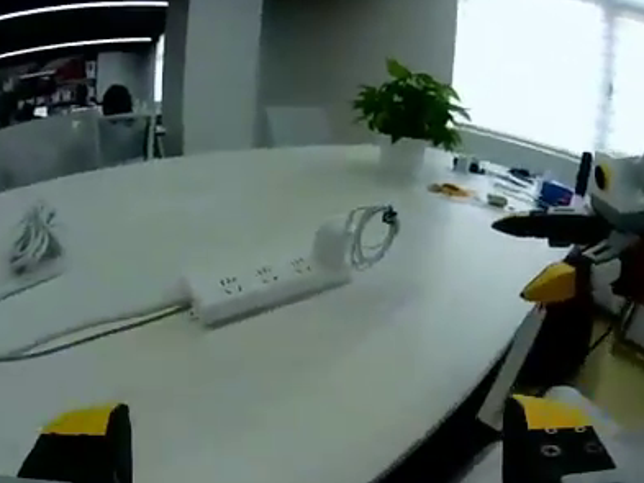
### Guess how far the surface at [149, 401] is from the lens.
23.2 cm

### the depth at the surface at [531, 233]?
34.1 cm

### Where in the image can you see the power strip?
[248, 293]

